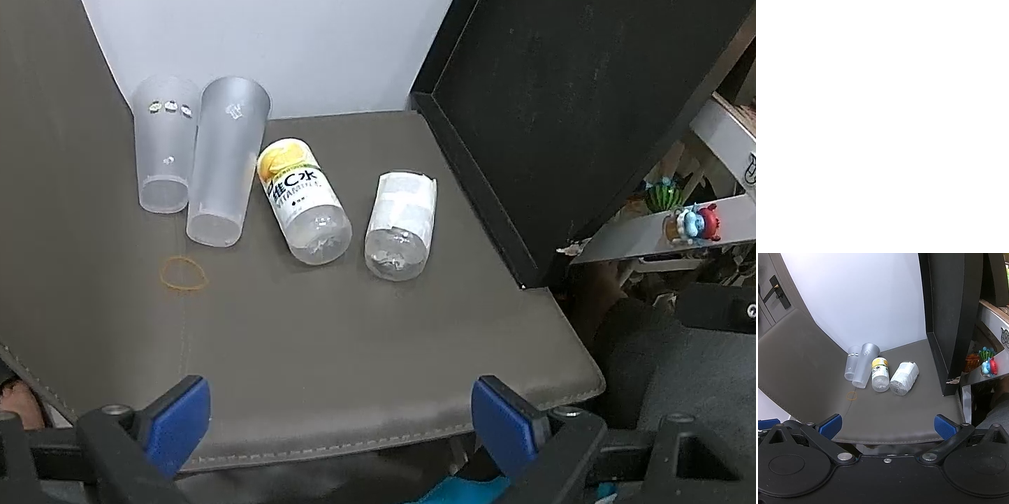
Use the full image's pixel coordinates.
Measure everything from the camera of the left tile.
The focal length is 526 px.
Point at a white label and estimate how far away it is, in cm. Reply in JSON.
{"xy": [401, 223], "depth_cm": 46.9}
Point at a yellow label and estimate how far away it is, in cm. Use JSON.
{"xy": [303, 199], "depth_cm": 48.0}
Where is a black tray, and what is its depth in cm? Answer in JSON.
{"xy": [593, 46], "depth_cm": 44.4}
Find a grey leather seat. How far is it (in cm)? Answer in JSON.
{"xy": [320, 340], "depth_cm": 44.7}
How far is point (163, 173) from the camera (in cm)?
48.2
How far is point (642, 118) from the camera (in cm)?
39.7
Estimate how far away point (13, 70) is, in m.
0.285
